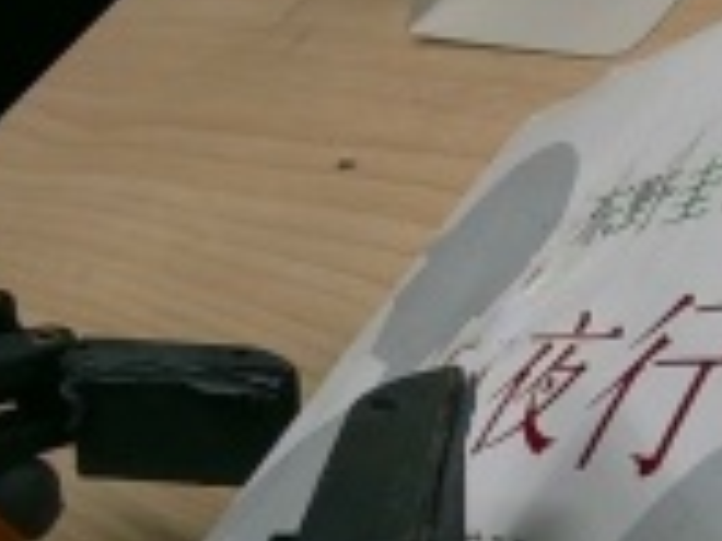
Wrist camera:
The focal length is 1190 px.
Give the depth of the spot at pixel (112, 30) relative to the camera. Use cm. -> I'd say 51.3 cm.
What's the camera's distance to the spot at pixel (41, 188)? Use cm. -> 44.0 cm or so.
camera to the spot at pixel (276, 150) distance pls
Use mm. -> Depth: 350 mm.
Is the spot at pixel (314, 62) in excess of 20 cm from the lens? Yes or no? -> Yes
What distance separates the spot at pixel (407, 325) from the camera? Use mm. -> Somewhere near 181 mm.
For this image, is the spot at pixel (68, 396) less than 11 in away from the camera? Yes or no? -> Yes
